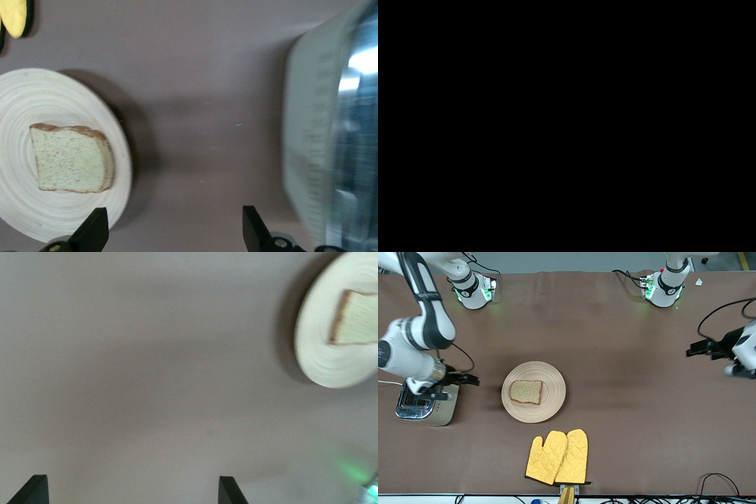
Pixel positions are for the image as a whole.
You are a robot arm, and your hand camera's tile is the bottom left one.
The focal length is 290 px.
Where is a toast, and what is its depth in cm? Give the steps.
Position in the image: (360, 317)
Edge pixels: (358, 292), (358, 344)
Span in the image = 344 - 292 = 52 px
True span ≈ 11.3 cm
Distance from the camera = focal length × true span / span in the image = 290 × 11.3 / 52 = 63.0 cm
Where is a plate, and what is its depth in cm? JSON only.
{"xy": [327, 362], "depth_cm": 64.7}
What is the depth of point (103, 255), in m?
0.455
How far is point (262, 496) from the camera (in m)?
0.788
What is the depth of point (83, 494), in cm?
61.3
